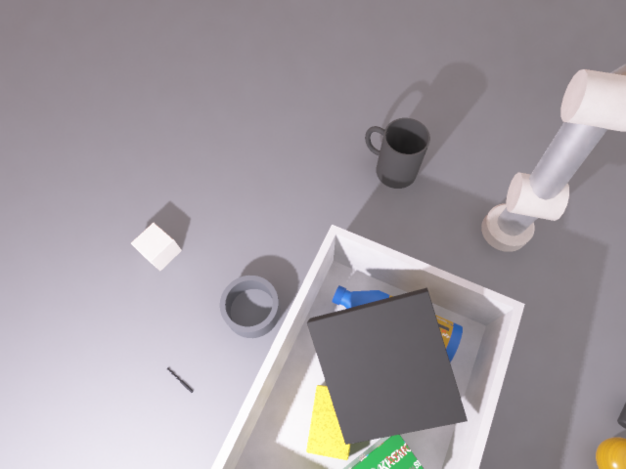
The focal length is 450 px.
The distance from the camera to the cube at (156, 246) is seven hundred fifty-one millimetres.
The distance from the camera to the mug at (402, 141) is eight hundred thirty-nine millimetres.
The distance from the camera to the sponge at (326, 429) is six hundred forty-two millimetres.
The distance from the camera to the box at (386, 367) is five hundred ninety-four millimetres.
